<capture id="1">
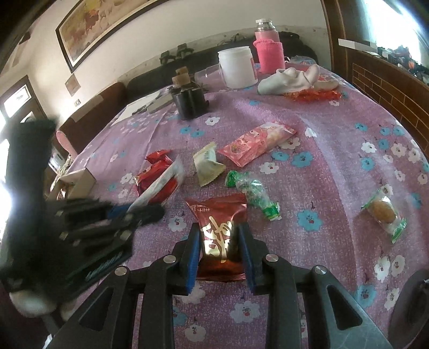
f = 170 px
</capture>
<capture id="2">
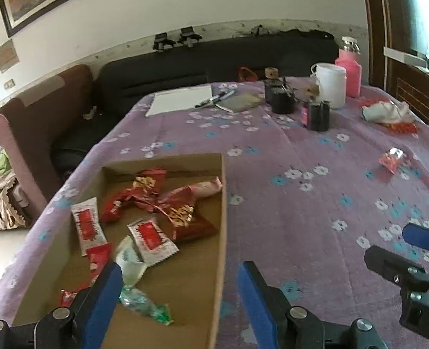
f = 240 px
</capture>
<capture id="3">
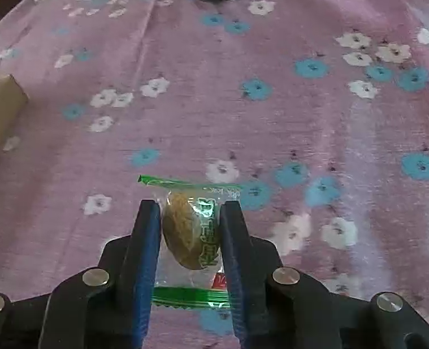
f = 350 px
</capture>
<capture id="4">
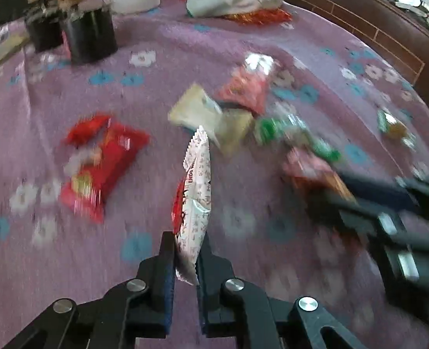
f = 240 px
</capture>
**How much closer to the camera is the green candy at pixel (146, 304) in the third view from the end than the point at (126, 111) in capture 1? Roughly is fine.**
383mm.

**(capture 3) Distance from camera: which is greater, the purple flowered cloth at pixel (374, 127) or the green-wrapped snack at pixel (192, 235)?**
The purple flowered cloth.

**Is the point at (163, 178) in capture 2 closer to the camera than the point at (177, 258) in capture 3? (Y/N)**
N.

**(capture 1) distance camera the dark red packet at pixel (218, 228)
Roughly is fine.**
110mm.

